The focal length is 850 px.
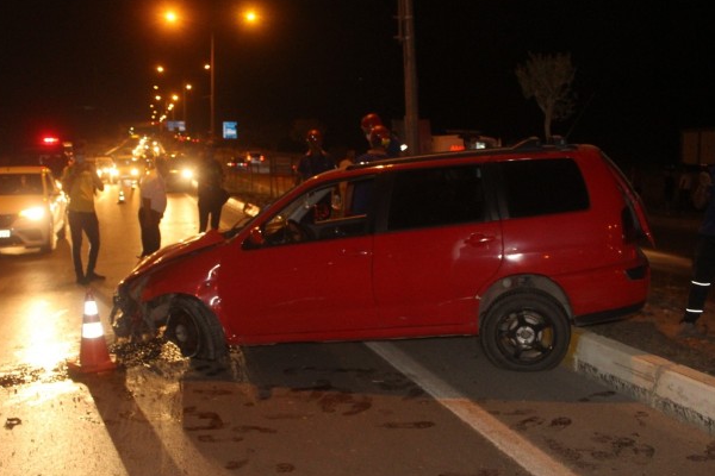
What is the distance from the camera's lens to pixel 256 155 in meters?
54.7

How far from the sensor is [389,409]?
611 cm

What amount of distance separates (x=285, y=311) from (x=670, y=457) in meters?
3.24

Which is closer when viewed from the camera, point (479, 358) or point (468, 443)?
point (468, 443)

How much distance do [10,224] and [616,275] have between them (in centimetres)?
1122

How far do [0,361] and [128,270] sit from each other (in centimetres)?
572

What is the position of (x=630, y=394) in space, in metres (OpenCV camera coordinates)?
(2.01, 1.15, 6.30)

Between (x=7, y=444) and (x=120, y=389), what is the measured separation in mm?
1277

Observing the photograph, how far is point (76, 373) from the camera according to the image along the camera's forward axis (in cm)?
716

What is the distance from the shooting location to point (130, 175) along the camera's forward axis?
38.7 m

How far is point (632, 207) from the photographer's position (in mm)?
7086

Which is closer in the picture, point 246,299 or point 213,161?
point 246,299

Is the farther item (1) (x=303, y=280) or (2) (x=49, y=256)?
(2) (x=49, y=256)

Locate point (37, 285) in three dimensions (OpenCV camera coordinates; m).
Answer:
(-4.53, 0.67, 11.99)

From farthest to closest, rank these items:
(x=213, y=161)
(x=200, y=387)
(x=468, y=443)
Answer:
(x=213, y=161) > (x=200, y=387) > (x=468, y=443)

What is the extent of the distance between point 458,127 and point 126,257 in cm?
5736

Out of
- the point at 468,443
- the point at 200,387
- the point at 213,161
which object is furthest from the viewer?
the point at 213,161

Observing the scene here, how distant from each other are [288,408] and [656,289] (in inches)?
225

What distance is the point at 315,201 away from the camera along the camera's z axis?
799 centimetres

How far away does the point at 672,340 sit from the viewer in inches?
288

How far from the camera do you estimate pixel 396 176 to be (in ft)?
23.5

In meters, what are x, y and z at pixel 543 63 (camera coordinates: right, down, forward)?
(10.78, -10.10, 49.19)

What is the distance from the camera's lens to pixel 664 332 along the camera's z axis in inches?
302
